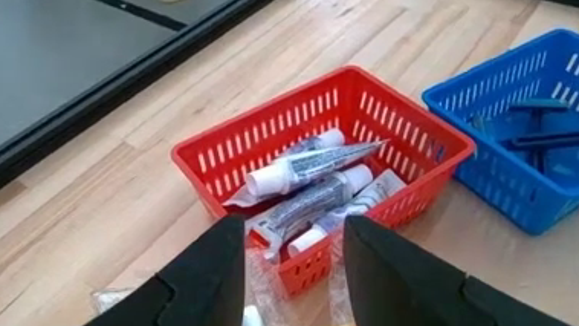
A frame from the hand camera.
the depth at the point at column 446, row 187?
about 347 mm
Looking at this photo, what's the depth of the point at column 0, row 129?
about 1676 mm
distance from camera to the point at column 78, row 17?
about 2238 mm
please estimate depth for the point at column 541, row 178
about 279 mm
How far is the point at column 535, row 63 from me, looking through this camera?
about 388 mm
